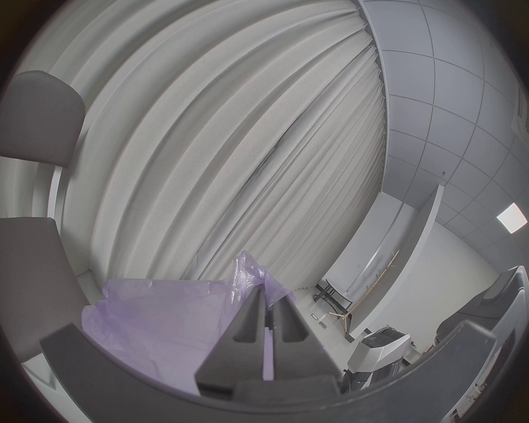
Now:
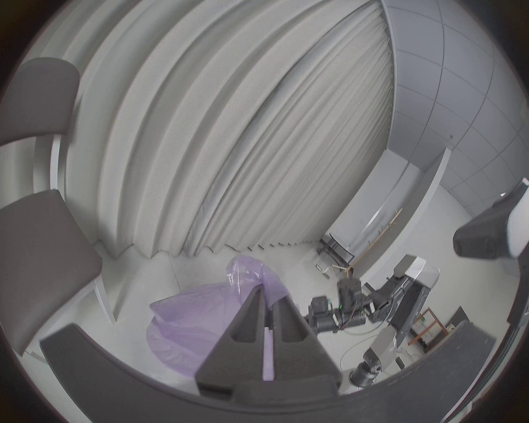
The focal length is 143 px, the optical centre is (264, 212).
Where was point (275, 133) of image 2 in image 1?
[273, 188]
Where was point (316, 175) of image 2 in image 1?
[312, 225]
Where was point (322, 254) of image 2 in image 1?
[319, 301]
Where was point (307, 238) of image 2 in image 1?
[303, 285]
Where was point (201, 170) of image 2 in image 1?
[198, 220]
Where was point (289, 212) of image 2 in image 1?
[284, 261]
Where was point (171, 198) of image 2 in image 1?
[165, 245]
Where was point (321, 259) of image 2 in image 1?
[318, 305]
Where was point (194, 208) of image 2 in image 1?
[188, 256]
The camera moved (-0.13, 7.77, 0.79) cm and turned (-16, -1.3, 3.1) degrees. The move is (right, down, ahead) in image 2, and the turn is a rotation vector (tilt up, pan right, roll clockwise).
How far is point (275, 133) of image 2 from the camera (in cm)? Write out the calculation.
Same point in image 1: (273, 188)
Lens distortion: too large to triangulate
Depth: about 74.2 cm
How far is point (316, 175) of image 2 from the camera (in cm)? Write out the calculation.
Same point in image 1: (312, 225)
Lens distortion: small
With the camera's turn undone = (312, 225) rotated by (16, 1.3, -3.1) degrees = (316, 182)
Parallax in y = 182 - 175 = 7 px, too small to triangulate
Depth: about 129.1 cm
